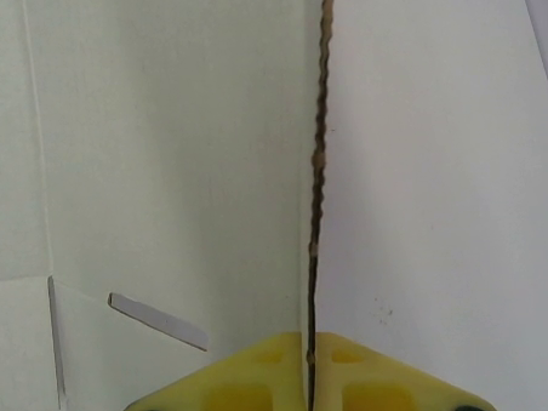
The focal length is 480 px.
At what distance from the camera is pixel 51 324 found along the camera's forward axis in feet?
0.550

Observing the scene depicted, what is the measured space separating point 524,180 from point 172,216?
11.73 inches

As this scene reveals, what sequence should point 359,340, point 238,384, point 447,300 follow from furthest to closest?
point 447,300 > point 359,340 > point 238,384

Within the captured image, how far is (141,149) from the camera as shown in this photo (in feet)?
0.547

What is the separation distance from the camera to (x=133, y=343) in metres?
0.176

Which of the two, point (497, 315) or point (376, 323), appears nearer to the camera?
point (376, 323)

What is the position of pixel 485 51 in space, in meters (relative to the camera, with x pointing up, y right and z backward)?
(0.117, 0.161, -0.345)

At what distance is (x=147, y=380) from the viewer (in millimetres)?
177

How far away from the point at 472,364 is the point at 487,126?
16.6 cm

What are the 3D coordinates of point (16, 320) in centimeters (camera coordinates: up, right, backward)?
(-3.8, -8.5, -16.4)

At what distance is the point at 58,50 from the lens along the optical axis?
162 millimetres

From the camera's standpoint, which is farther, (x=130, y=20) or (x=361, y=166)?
(x=361, y=166)

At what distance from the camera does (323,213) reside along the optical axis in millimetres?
248

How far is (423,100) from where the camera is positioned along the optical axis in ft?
0.988

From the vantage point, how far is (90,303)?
0.565ft

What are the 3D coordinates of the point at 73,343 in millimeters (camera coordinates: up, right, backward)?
(-48, -69, -170)

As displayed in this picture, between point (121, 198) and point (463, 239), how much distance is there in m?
0.230

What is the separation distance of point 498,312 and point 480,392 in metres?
0.055

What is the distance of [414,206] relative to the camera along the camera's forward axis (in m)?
0.288

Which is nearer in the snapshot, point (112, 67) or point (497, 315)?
point (112, 67)

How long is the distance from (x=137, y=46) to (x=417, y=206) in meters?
0.194

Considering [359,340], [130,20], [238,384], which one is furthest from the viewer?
[359,340]
